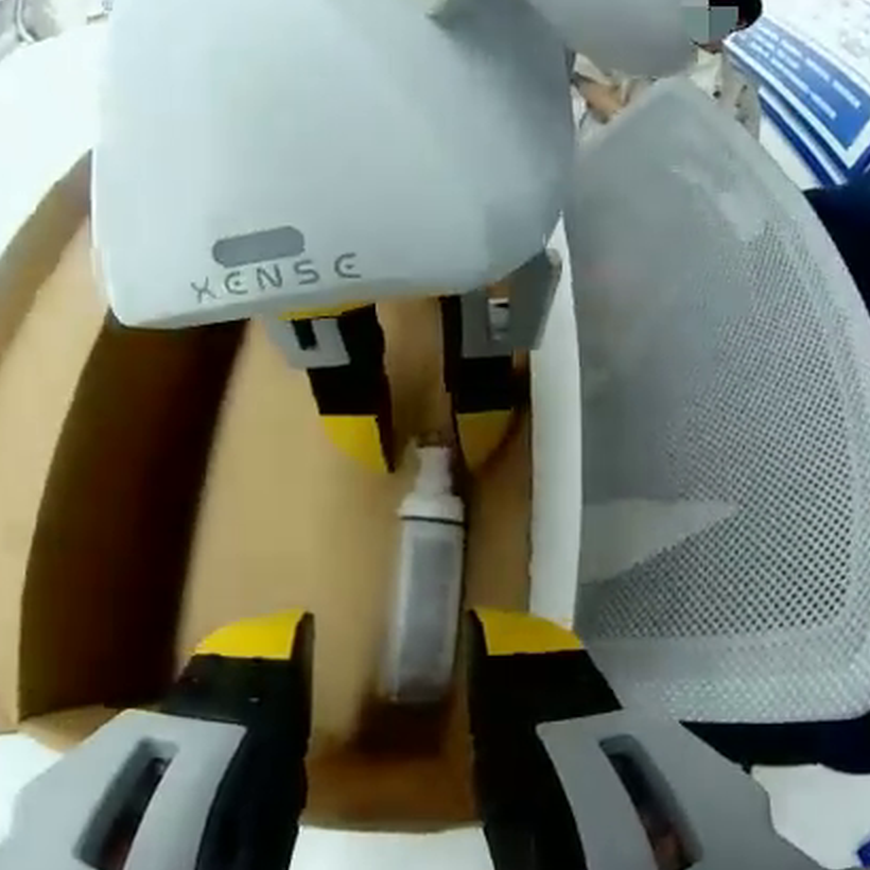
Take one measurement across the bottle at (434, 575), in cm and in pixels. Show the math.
Physical size ≈ 2.6 cm
Opposite edges: (398, 572), (462, 579)
Size in the image = √((462 − 398)² + (579 − 572)²) = 64 px
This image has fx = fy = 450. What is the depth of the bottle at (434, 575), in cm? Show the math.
Distance = focal length × physical size ÷ size in the image = 450 × 2.6 ÷ 64 = 18.3 cm
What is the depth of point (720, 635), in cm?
14.5
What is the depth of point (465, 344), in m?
0.129
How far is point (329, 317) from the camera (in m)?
0.127
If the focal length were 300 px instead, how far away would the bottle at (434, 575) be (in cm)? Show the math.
Distance = focal length × physical size ÷ size in the image = 300 × 2.6 ÷ 64 = 12.2 cm
